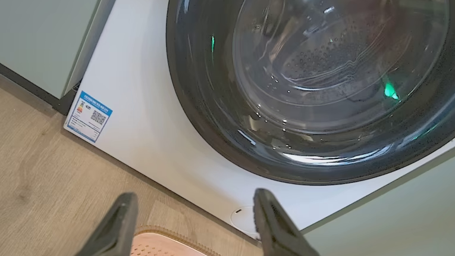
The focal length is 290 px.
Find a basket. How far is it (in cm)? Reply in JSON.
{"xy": [160, 252], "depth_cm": 50.8}
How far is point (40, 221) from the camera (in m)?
0.529
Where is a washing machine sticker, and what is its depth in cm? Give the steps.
Pixel: (89, 116)
Endpoints: (72, 108), (103, 126)
Span in the image = sqrt((103 - 72)^2 + (126 - 108)^2) = 36 px
Real span ≈ 7.0 cm
Depth = focal length * real span / span in the image = 290 * 7.0 / 36 = 56.4 cm
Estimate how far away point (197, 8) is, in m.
0.407
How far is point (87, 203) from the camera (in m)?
0.603
